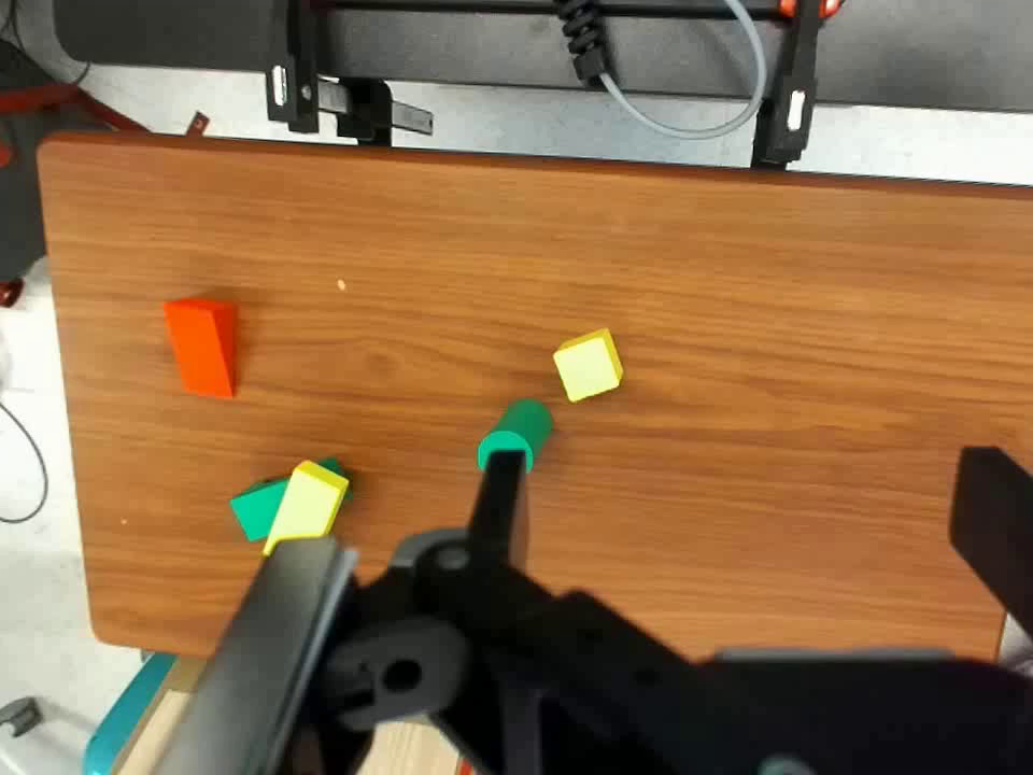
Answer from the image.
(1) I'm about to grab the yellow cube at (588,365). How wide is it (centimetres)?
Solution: Somewhere near 3.5 centimetres.
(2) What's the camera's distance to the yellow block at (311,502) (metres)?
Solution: Maybe 0.459 metres.
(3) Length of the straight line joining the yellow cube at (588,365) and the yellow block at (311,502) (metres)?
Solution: They're about 0.182 metres apart.
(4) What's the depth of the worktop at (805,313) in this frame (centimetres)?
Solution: Maybe 43.4 centimetres.
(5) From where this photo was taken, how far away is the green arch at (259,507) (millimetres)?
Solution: Close to 480 millimetres.
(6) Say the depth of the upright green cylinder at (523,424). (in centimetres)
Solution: 42.6 centimetres, roughly.
